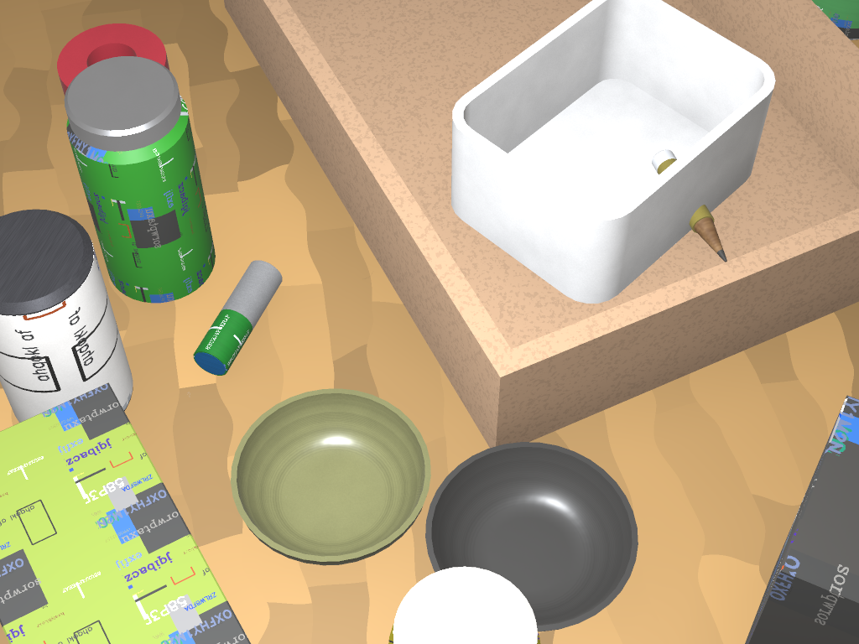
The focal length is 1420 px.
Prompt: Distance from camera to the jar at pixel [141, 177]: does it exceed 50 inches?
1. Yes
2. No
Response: 2

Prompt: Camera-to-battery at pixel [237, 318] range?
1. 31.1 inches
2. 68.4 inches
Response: 1

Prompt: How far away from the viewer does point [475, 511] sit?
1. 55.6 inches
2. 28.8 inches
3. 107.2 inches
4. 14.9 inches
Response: 2

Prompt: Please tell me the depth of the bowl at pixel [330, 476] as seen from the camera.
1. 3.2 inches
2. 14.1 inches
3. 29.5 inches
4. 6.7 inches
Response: 3

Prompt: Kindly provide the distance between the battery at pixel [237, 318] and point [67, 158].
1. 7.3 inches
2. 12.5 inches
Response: 1

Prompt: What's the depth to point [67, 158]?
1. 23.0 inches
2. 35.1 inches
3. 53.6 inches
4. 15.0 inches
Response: 2

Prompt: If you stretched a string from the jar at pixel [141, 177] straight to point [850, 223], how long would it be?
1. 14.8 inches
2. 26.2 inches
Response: 1

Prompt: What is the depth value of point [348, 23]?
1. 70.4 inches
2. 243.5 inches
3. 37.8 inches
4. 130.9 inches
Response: 3

